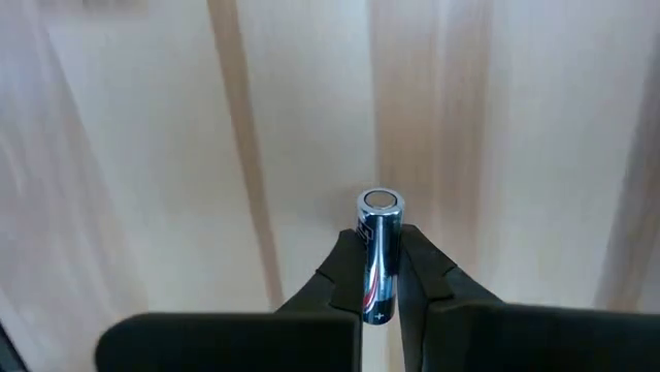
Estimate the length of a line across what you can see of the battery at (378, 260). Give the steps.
Real size ≈ 4.1 cm
Edge pixels: (376, 324), (381, 188)
Apparent size = √((381 − 376)² + (324 − 188)²) = 136 px
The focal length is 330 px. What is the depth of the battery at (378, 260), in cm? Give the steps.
Depth = focal length × real size / apparent size = 330 × 4.1 / 136 = 9.9 cm
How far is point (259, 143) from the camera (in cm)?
10.4
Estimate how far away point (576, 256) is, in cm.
12.8
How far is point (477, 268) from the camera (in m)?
0.127
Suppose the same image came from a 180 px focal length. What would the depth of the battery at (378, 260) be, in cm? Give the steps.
Depth = focal length × real size / apparent size = 180 × 4.1 / 136 = 5.4 cm
